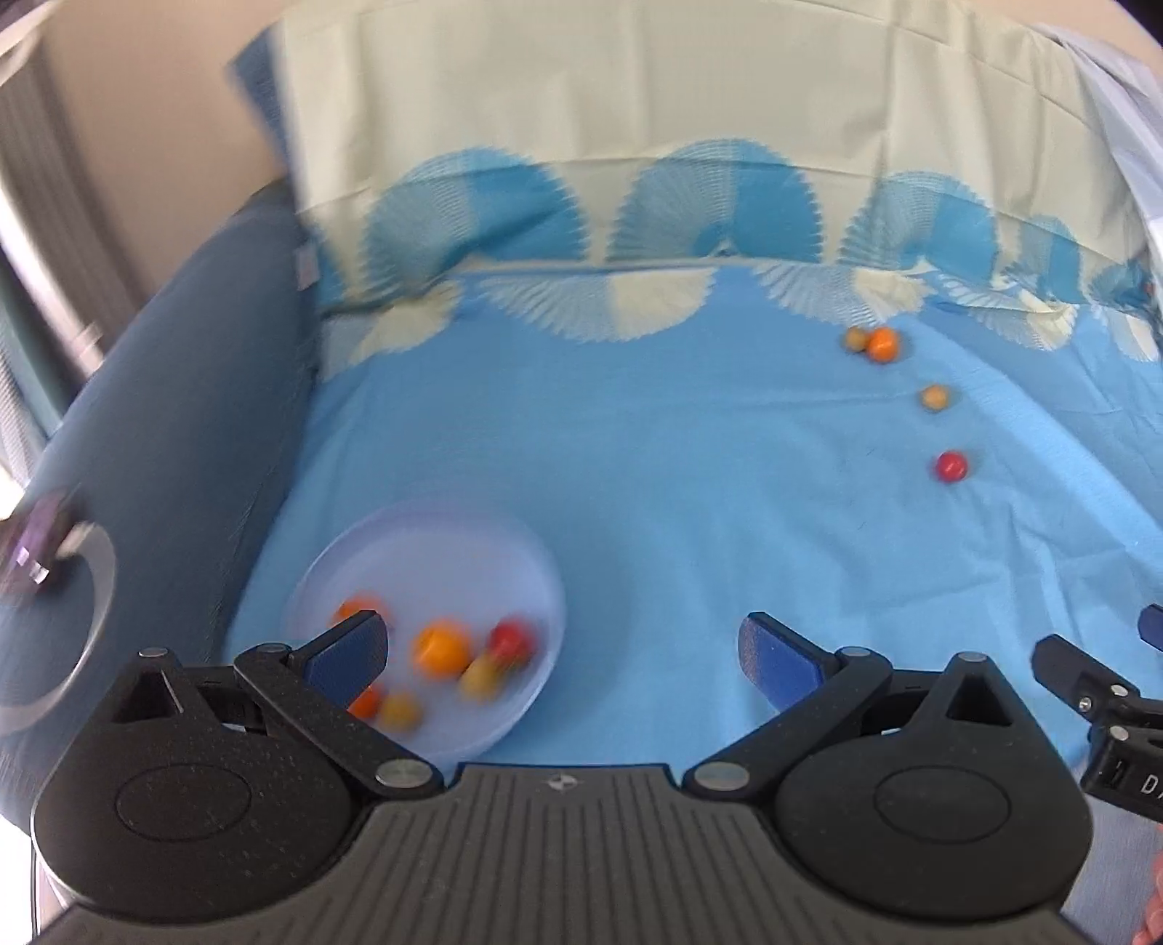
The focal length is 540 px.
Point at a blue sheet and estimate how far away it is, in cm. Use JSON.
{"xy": [717, 467], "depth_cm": 43.8}
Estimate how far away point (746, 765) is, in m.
0.062
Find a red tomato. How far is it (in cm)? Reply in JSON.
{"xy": [510, 648], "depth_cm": 33.3}
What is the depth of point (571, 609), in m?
0.374
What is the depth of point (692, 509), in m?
0.416
